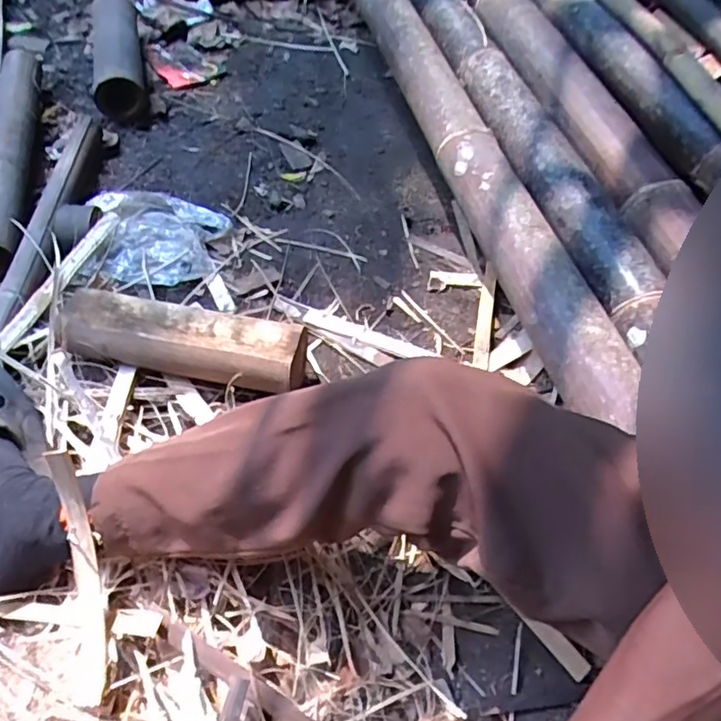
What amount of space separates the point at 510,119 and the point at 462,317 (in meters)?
0.326

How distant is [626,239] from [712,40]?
605mm

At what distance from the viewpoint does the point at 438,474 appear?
1.363 feet

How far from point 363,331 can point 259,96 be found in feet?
1.841

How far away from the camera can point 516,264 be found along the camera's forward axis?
0.715 metres

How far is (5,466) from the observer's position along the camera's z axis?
548 mm

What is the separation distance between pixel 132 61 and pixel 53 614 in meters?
0.892

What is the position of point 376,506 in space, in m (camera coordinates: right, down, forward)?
(0.012, 0.108, 0.437)

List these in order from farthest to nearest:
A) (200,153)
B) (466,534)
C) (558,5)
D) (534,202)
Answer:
(558,5), (200,153), (534,202), (466,534)

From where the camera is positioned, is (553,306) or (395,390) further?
(553,306)

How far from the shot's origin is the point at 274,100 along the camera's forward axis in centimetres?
105.3

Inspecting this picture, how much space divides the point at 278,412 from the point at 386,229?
0.514 m

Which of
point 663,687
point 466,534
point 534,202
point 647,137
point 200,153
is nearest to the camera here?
point 663,687

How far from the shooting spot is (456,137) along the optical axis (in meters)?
0.838

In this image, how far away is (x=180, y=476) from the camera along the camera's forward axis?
1.591 ft

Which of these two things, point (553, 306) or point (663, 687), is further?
point (553, 306)

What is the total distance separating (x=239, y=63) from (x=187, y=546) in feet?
3.298

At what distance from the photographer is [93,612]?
523 mm

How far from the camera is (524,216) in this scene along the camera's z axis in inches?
28.84

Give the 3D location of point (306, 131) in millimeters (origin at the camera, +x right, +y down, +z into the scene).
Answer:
(-97, -411, 1028)

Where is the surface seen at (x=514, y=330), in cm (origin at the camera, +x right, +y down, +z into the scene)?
(20.4, -4.1, 78.5)

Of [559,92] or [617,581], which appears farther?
[559,92]

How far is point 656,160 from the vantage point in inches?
31.55
